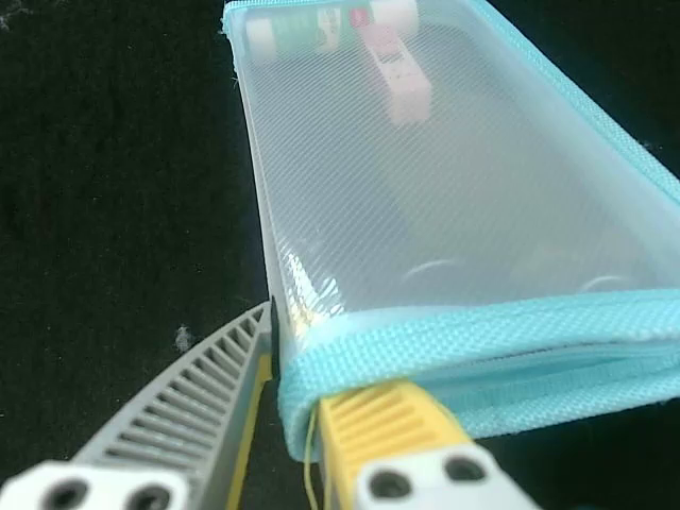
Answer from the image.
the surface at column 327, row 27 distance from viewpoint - 0.25 meters
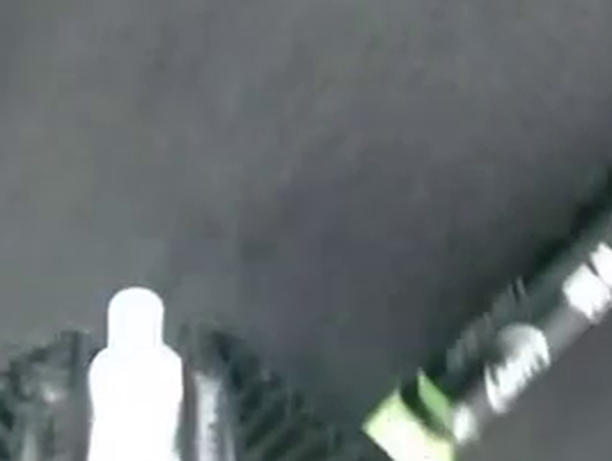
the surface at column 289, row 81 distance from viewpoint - 0.13 meters
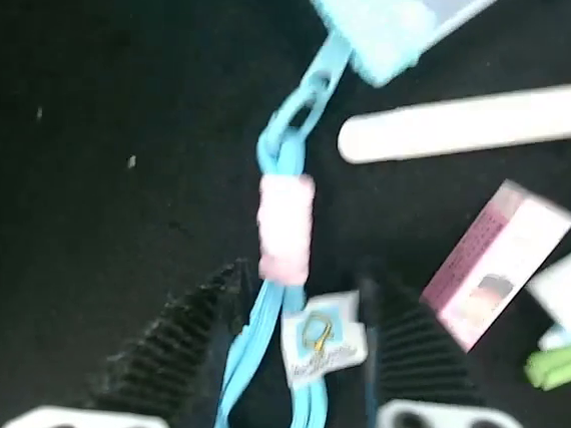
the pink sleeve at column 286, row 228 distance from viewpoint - 0.13 meters
